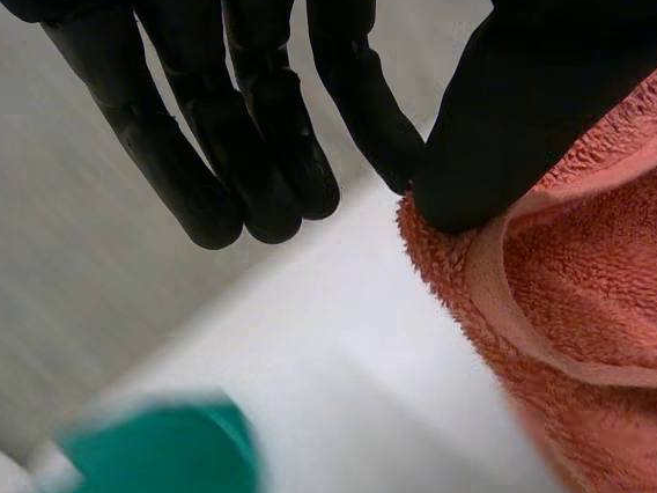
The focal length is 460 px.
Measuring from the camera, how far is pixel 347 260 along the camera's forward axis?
1.772 ft

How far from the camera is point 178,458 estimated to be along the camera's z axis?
33.2 cm

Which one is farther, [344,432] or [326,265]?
[326,265]

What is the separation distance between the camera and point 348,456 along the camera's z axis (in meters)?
0.308

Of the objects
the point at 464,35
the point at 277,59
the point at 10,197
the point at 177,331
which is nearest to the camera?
the point at 277,59

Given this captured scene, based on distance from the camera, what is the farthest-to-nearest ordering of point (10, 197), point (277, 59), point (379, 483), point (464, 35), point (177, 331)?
point (464, 35) > point (177, 331) > point (10, 197) > point (379, 483) > point (277, 59)

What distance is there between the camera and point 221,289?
2.083 ft

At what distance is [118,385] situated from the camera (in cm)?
59.5

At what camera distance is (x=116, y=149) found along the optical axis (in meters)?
0.552

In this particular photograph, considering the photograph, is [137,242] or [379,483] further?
[137,242]

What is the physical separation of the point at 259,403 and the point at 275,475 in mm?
89

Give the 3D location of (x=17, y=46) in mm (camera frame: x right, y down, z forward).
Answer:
(-343, -220, 494)

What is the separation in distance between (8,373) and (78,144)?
0.945 feet

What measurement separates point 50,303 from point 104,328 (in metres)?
0.070

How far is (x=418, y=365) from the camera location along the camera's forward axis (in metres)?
0.346

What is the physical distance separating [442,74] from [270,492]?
658 mm

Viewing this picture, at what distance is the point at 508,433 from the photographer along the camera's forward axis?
0.273 m

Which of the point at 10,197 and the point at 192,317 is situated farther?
the point at 192,317

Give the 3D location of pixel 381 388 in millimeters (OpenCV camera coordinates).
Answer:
(40, 108, 345)

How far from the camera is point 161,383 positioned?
0.551 metres

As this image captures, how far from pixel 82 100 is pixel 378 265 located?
39.7 cm

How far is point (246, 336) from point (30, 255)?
27.4 cm

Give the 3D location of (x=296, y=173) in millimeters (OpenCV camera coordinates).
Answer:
(-9, -21, 129)
